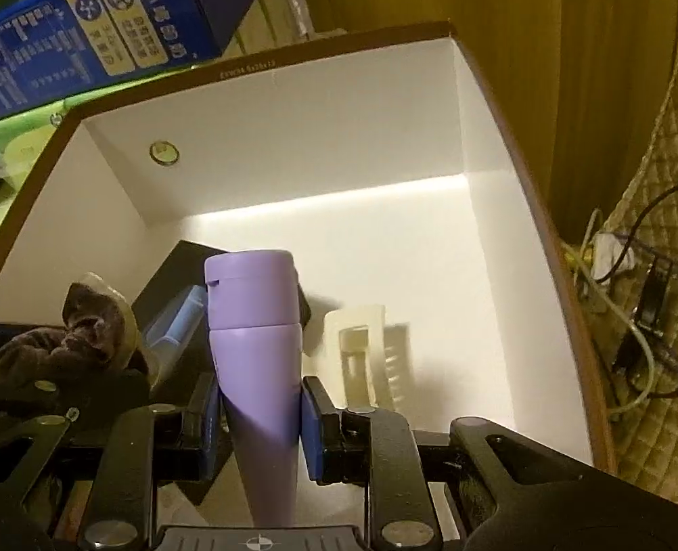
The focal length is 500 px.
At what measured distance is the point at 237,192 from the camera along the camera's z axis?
352 millimetres

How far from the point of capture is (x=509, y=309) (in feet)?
0.80

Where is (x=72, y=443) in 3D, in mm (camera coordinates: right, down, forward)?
(-47, 31, 79)

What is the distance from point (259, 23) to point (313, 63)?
0.534 feet

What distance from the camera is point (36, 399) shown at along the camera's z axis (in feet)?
0.40

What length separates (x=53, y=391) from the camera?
0.13m

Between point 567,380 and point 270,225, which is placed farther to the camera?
point 270,225

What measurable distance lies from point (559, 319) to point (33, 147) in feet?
1.44

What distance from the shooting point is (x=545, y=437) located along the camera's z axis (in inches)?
6.80

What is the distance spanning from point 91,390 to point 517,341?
18.3 centimetres

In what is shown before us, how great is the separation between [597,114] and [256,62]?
0.57 metres

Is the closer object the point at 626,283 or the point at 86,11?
the point at 86,11

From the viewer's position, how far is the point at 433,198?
0.33 meters

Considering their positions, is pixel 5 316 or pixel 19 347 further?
pixel 5 316

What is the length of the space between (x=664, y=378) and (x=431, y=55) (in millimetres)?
514

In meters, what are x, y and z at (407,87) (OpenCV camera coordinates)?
(0.043, -0.111, 0.287)

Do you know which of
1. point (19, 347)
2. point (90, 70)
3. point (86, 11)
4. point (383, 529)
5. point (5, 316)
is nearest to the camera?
point (383, 529)

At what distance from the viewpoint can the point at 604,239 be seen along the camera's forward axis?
0.63 metres

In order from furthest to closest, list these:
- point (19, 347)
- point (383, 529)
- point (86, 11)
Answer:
point (86, 11), point (19, 347), point (383, 529)

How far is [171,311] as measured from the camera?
0.847 feet

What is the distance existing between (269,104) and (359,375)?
0.557 ft

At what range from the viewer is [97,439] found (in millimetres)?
83

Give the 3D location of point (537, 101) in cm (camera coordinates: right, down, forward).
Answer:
(27.4, -22.9, 61.8)
